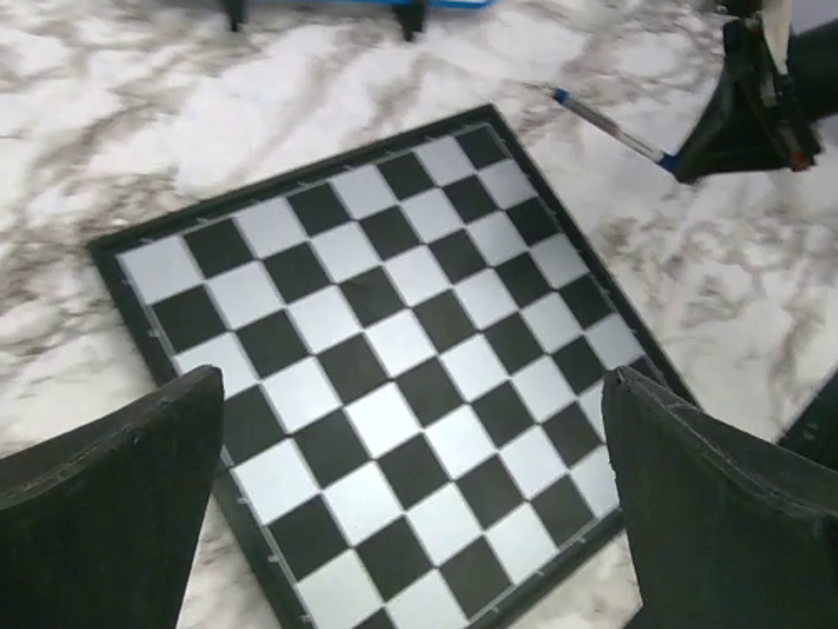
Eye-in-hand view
- fingers to the chessboard at (414, 326) forward along the gripper's axis: 180 millimeters.
- lateral correction for the chessboard at (414, 326): Left.
